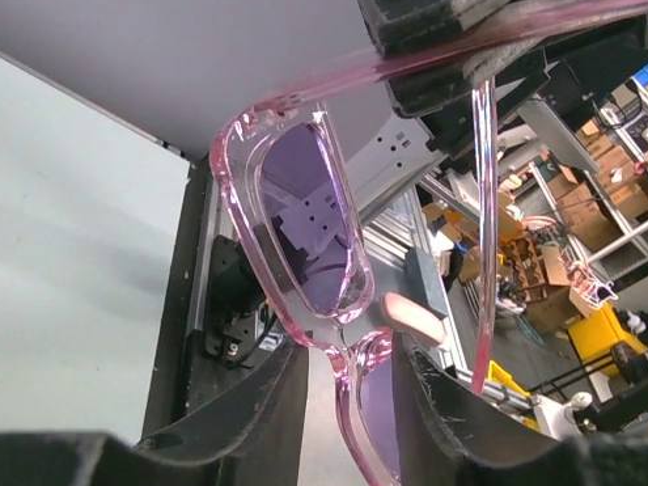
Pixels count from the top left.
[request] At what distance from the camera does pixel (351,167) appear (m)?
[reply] 0.580
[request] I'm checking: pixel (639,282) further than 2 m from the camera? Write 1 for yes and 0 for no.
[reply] 1
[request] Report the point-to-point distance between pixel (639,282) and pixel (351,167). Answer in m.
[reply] 4.155
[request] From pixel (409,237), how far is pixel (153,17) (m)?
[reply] 0.696
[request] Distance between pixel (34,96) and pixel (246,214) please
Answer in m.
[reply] 0.700
